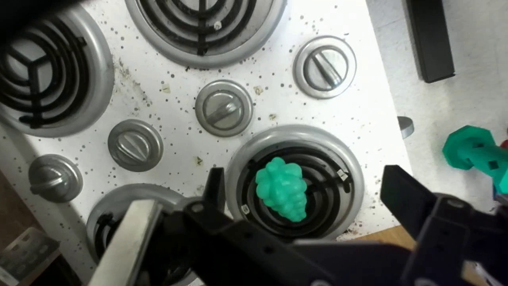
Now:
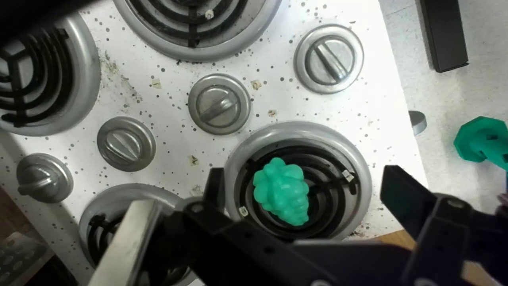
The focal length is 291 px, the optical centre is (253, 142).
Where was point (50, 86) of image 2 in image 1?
[67, 90]
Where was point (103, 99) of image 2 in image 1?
[115, 103]
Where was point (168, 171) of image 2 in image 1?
[174, 171]
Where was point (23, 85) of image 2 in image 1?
[41, 89]
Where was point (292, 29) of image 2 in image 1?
[292, 40]
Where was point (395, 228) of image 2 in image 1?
[386, 225]
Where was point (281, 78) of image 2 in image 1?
[282, 84]
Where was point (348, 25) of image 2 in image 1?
[342, 37]
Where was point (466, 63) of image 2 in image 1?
[453, 74]
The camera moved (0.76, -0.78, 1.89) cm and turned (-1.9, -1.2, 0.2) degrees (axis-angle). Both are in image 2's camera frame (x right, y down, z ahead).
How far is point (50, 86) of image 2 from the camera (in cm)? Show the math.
In image 1: (67, 90)
Lens distortion: small
With the camera's turn undone = (67, 90) rotated by (1.9, 1.2, -0.2) degrees = (74, 81)
Disparity in x = 74 - 50 = 24 px
Pixels from centre = 74 - 253 = -179 px
Depth = (focal length * move right - pixels from centre * move ahead) / disparity = (291 * 0.76 - (-179) * 1.89) / 24 = (221.16 - (-338.31)) / 24 = 559.47 / 24 = 23.3 cm
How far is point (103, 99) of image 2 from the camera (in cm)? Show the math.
In image 1: (115, 103)
Lens distortion: small
With the camera's turn undone = (115, 103) rotated by (1.9, 1.2, -0.2) degrees = (122, 94)
Disparity in x = 122 - 103 = 19 px
Pixels from centre = 122 - 253 = -131 px
Depth = (focal length * move right - pixels from centre * move ahead) / disparity = (291 * 0.76 - (-131) * 1.89) / 19 = (221.16 - (-247.59)) / 19 = 468.75 / 19 = 24.7 cm
